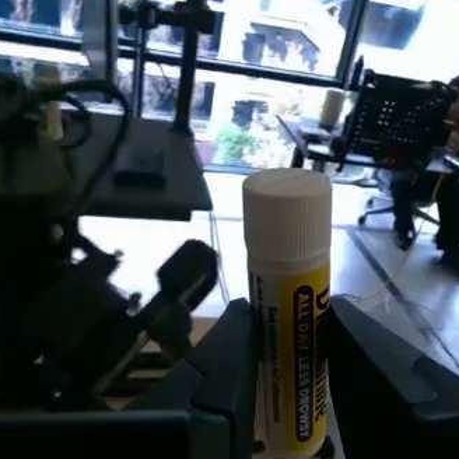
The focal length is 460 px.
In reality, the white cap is 0.7 inches wide.
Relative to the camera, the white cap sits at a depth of 3.4 inches.
